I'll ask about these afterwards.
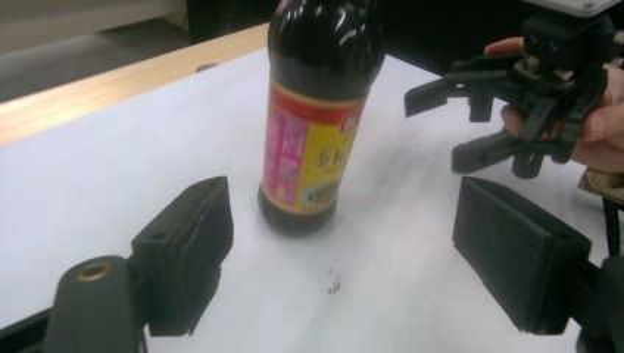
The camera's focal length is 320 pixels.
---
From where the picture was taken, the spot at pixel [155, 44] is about 179.5 cm away.
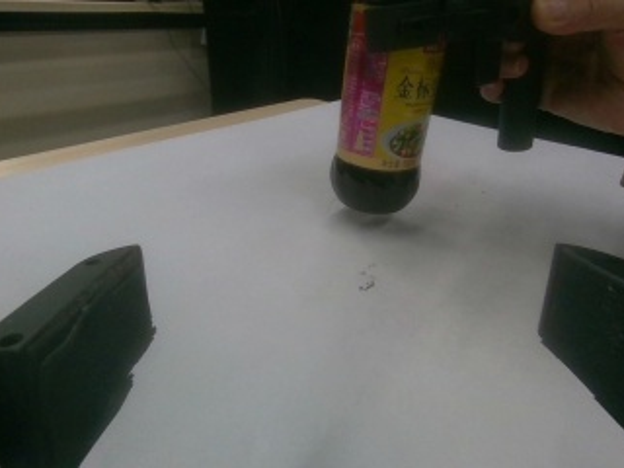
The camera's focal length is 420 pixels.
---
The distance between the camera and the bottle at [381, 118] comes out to 26.7 cm.
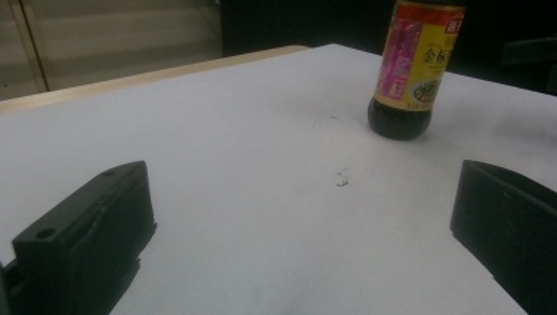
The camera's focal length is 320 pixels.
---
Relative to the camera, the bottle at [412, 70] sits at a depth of 30.4 cm.
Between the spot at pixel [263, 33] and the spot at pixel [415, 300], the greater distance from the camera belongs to the spot at pixel [263, 33].
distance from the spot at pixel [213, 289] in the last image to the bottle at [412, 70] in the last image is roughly 25.8 cm
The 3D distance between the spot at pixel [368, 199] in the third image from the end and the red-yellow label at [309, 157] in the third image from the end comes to 12.6 cm.
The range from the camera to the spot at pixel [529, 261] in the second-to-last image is 30.0 cm.
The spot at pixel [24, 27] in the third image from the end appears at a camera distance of 112.4 cm.
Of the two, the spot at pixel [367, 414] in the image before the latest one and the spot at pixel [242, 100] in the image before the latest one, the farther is the spot at pixel [242, 100] in the image before the latest one.
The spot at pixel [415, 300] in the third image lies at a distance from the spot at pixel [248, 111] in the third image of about 26.2 cm.
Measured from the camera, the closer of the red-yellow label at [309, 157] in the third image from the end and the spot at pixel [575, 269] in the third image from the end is the spot at pixel [575, 269] in the third image from the end.
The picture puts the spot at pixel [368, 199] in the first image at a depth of 30.8 cm.
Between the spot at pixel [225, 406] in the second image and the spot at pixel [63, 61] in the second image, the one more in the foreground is the spot at pixel [225, 406] in the second image.
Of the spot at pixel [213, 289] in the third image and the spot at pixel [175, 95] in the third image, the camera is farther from the spot at pixel [175, 95] in the third image.
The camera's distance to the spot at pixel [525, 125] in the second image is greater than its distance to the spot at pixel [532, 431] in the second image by 10.9 cm.
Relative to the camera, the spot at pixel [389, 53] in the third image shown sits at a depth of 31.3 cm.
